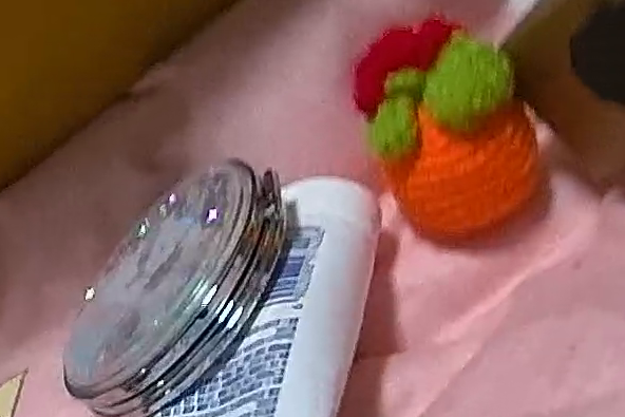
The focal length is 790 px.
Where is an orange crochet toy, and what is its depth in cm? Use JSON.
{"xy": [455, 147], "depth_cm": 17.5}
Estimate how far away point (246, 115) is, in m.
0.215
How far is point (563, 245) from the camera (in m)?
0.188
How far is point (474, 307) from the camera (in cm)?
19.1
